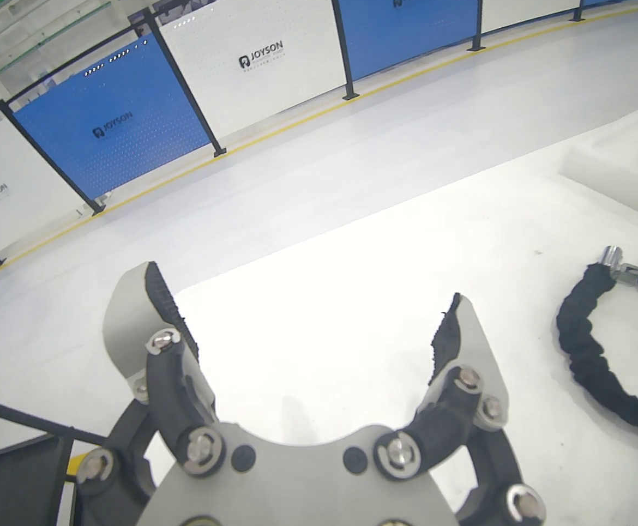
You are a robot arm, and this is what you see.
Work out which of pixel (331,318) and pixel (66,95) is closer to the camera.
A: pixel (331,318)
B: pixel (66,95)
A: pixel (331,318)
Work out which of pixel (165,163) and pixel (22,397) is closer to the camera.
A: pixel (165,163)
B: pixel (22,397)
B: pixel (22,397)
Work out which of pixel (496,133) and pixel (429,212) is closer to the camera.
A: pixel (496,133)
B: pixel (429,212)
B: pixel (429,212)
